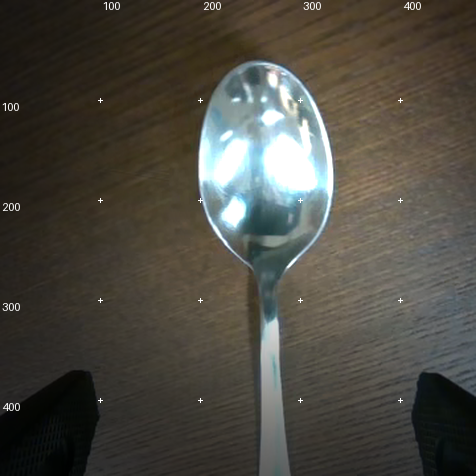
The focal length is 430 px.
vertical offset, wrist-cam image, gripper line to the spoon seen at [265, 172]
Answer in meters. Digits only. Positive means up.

0.036

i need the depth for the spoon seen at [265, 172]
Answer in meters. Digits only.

0.125

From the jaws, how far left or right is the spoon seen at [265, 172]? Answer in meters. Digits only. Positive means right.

0.004

